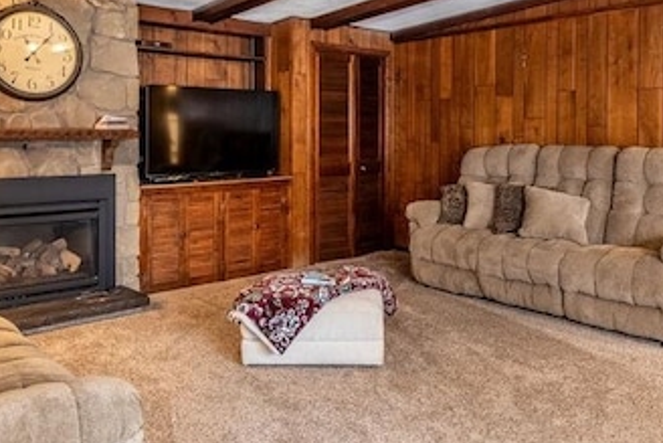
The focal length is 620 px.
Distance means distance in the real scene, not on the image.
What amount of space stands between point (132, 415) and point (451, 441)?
1383 millimetres

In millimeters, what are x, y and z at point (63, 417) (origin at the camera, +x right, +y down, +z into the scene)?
(-578, 416, 1431)

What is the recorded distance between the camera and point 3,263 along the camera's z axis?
419cm

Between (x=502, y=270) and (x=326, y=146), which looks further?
(x=326, y=146)

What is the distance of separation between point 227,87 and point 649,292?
147 inches

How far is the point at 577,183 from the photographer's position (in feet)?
14.5

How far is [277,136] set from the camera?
552 cm

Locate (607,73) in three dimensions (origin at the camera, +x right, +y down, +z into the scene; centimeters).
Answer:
(207, -111, 449)

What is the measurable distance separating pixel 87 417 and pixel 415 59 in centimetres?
513

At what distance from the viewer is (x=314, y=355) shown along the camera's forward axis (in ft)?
10.6

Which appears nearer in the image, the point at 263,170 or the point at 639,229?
the point at 639,229

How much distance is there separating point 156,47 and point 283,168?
1.50 metres

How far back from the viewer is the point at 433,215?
4769 mm

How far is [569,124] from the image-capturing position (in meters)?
4.79

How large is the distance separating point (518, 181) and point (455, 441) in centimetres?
272

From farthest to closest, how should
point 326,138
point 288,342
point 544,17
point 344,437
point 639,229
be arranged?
point 326,138 → point 544,17 → point 639,229 → point 288,342 → point 344,437

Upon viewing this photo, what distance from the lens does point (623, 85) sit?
4.41 m

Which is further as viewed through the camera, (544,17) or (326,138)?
(326,138)

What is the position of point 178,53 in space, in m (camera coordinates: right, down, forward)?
(-1.28, -1.42, 5.14)

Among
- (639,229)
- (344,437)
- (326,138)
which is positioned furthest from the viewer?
(326,138)

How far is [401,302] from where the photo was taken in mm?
4370

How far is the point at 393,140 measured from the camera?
6296 millimetres

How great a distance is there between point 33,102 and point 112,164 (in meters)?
0.66
